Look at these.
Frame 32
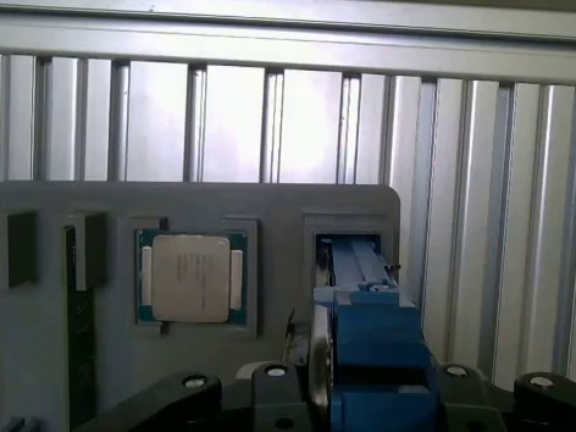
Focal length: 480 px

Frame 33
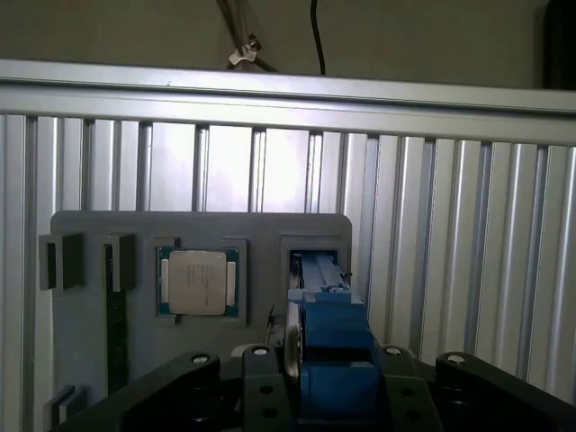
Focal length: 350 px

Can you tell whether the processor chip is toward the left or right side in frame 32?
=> left
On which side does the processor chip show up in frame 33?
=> left
